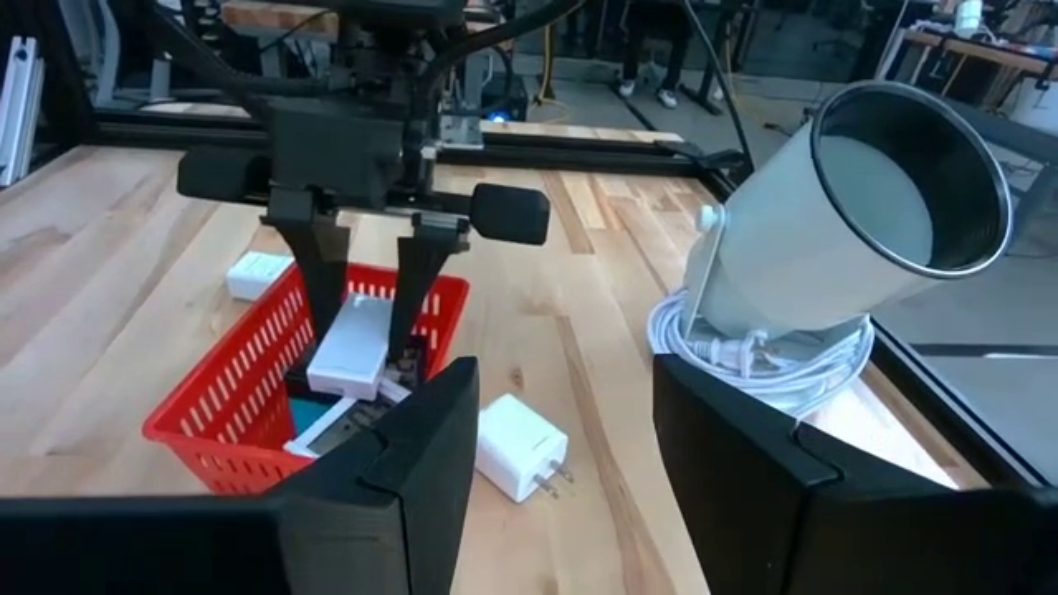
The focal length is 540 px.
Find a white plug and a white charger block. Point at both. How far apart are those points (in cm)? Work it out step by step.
White plug: pixel (523, 443), depth ≈ 28.0 cm
White charger block: pixel (258, 266), depth ≈ 39.5 cm
Gap across the image ≈ 21.8 cm
Depth gap = 39.5 − 28.0 = 11.5 cm
Distance = √(gap across the image² + depth gap²) = √(21.8² + 11.5²) = 24.6 cm
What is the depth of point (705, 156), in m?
0.714
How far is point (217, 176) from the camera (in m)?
0.266
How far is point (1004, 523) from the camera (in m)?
0.037
